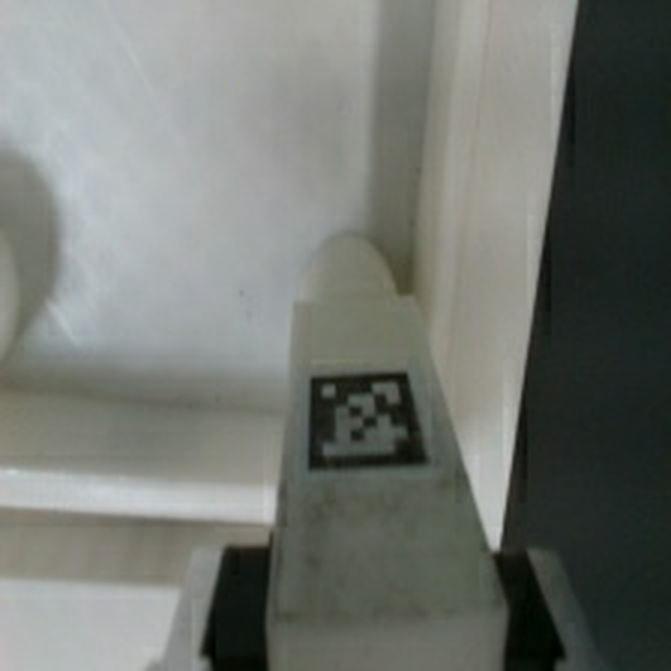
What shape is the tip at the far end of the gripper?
The tip is rounded.

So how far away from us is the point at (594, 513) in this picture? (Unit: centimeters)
17.3 cm.

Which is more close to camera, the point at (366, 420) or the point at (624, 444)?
Going with the point at (366, 420).

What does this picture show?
A pale gripper with a black-and-white square marker on it reaches into the corner of a white-edged tray or box, next to a dark area on the right.

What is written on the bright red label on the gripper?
The label isn't red; it's a black-and-white patterned marker.

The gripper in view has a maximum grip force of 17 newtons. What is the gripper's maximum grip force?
17 newtons

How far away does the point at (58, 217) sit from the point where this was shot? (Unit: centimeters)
Roughly 13.7 cm from the viewpoint.

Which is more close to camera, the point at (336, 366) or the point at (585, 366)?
That would be the point at (336, 366).

